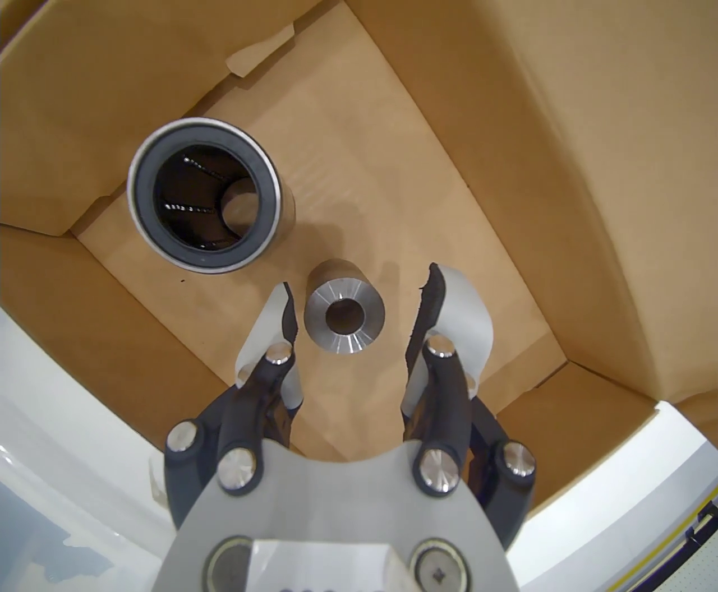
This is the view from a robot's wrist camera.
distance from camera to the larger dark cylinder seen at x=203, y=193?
Roughly 0.125 metres

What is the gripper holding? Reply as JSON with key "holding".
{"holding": null}

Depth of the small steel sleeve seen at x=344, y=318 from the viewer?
Roughly 0.121 metres

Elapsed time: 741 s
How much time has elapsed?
741 s

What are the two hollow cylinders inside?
They are inside a cardboard box.

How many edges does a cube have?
12 edges

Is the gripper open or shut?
The gripper is open.

